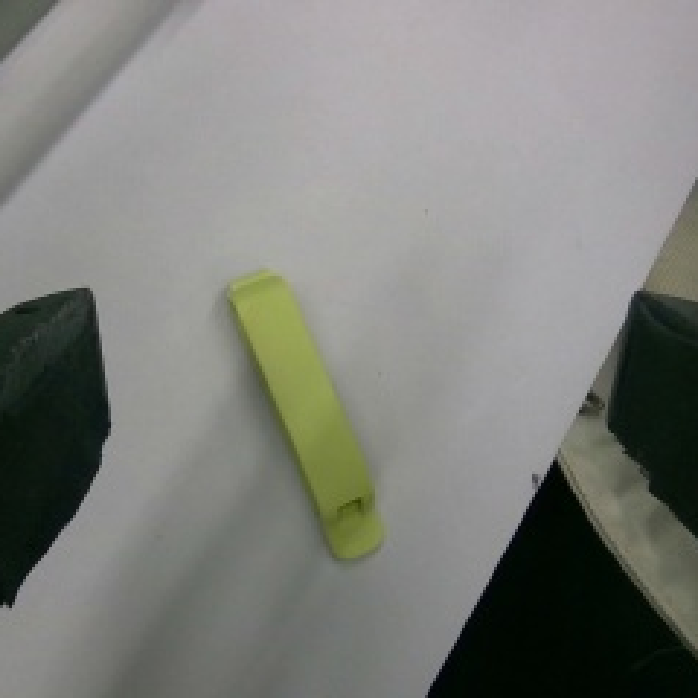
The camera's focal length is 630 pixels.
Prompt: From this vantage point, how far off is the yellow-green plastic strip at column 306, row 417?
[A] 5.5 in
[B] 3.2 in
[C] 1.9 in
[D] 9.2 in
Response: [A] 5.5 in

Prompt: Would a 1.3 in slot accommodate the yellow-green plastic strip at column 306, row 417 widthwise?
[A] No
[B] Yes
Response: [B] Yes

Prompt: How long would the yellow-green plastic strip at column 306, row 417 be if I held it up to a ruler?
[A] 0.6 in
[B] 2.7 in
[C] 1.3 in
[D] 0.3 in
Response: [B] 2.7 in

